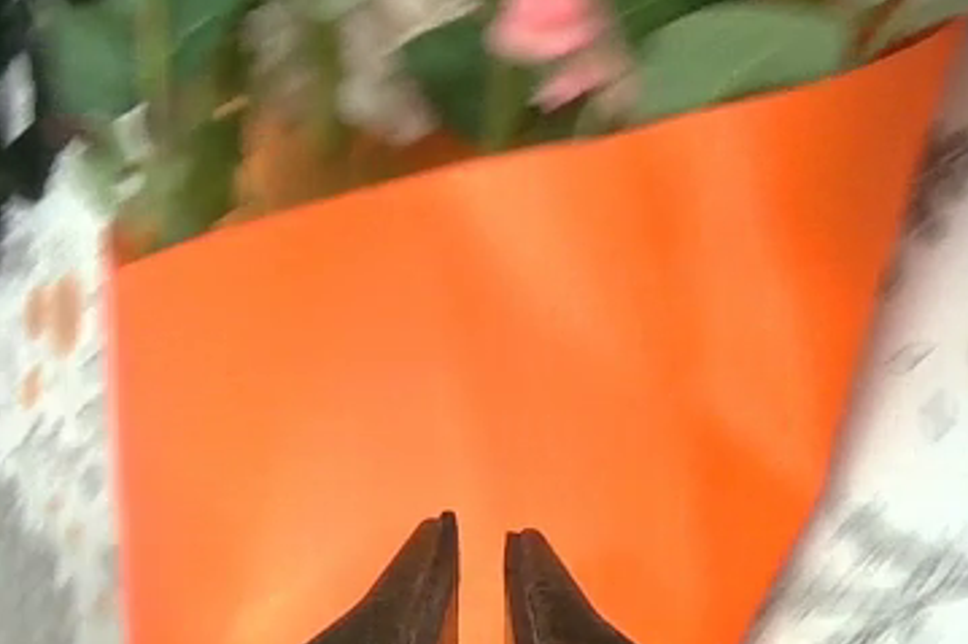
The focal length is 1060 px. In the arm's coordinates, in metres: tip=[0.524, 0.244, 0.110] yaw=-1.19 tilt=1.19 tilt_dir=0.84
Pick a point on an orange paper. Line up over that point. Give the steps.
Orange paper: pixel (583, 340)
Going straight down, the gripper lands at: (819, 546)
Offset right in the image ≈ -0.029 m
Offset up in the image ≈ 0.040 m
Image right, in the arm's axes = (cos(yaw), sin(yaw)) = (cos(-1.19), sin(-1.19)) = (0.372, -0.928)
Image up, in the arm's axes = (-sin(yaw), cos(yaw)) = (0.928, 0.372)
Move = offset right × image right + offset up × image up = -0.029 × (0.372, -0.928) + 0.040 × (0.928, 0.372) = (0.026, 0.042) m
New position = tip + move = (0.524, 0.244) + (0.026, 0.042) = (0.550, 0.286) m
Length of the move = √(0.026² + 0.042²) = 0.049 m
Lined up to begin with (within 0.02 m)? 0.049 ≥ 0.02, so no
